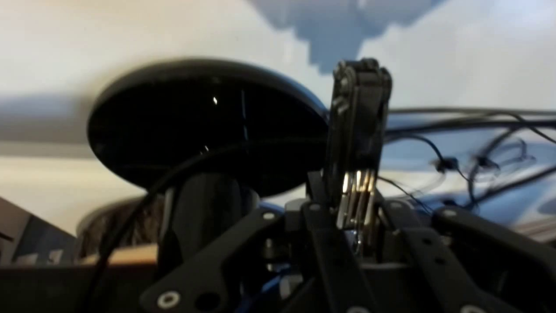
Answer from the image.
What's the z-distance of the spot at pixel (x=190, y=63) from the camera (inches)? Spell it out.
Eight inches
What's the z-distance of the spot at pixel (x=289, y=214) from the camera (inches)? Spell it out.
Five inches
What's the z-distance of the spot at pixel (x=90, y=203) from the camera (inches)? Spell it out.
Fifteen inches
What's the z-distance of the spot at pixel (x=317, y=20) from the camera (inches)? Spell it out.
Eight inches
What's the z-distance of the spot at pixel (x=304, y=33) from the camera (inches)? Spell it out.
Eight inches
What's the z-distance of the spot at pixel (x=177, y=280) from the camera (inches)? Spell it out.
Three inches
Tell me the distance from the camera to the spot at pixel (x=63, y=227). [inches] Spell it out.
Seventeen inches
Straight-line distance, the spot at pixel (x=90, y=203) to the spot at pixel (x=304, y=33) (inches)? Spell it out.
Thirteen inches
